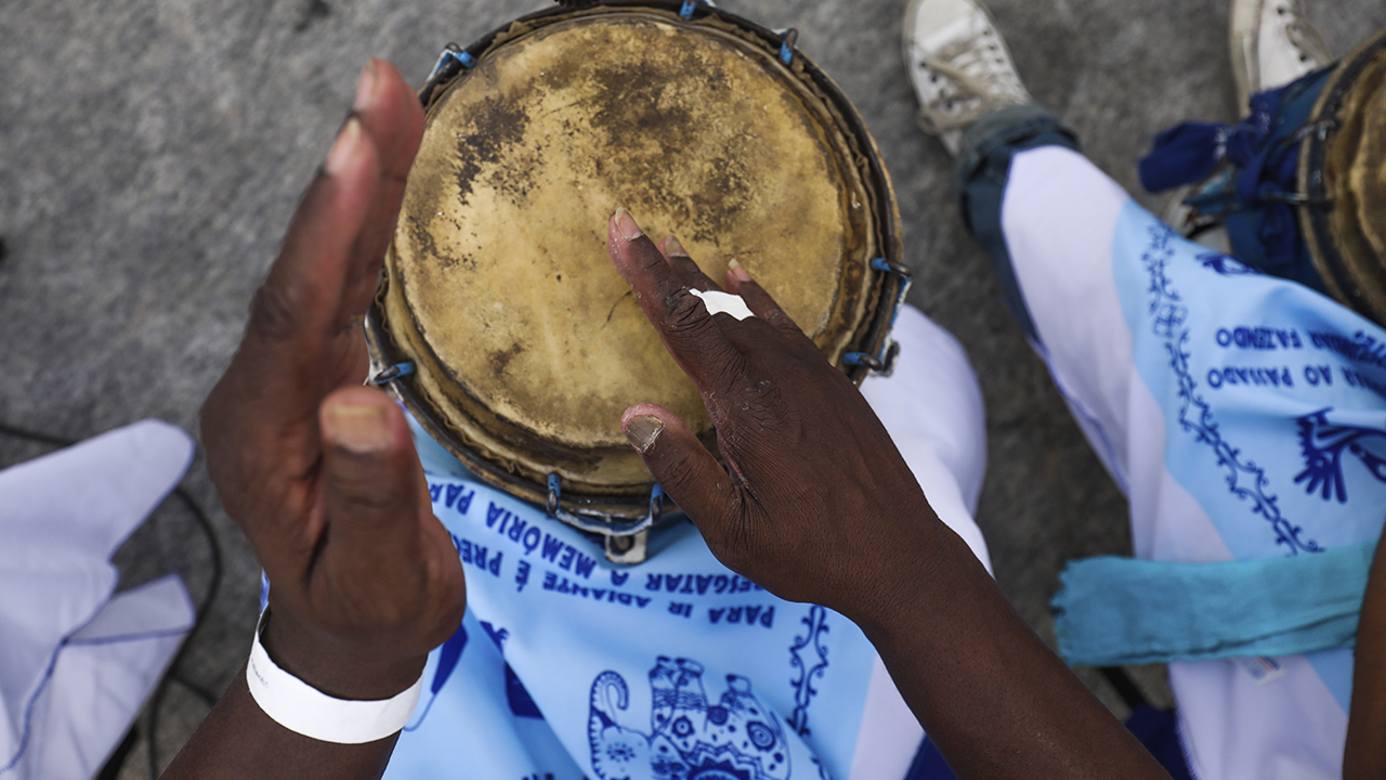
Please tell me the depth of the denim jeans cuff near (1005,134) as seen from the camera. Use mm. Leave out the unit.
881

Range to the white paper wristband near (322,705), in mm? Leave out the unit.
415

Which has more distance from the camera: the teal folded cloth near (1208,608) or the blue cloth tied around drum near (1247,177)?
blue cloth tied around drum

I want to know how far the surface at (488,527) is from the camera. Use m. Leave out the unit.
0.624

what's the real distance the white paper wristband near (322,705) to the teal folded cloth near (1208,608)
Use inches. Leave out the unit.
22.5

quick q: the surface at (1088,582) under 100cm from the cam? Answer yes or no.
Yes.

